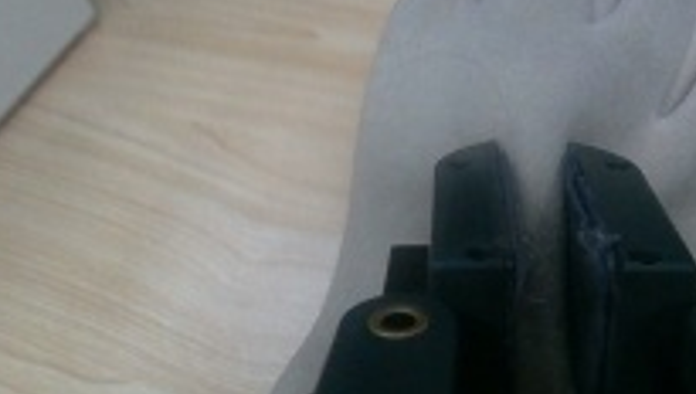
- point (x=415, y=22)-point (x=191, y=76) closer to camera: point (x=415, y=22)
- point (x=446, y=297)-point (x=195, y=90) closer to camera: point (x=446, y=297)
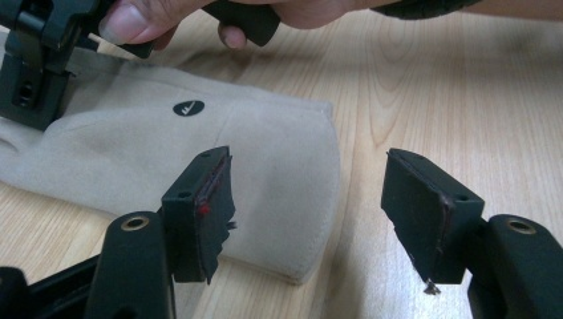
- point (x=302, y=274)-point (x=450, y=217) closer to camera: point (x=450, y=217)
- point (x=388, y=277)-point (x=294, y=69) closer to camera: point (x=388, y=277)
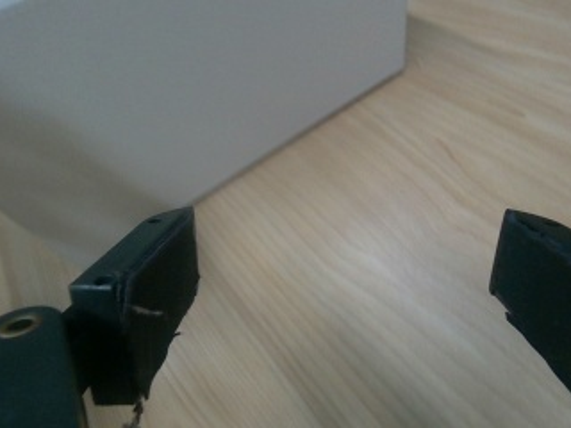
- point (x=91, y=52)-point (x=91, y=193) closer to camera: point (x=91, y=52)
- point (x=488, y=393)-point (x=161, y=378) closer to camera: point (x=488, y=393)
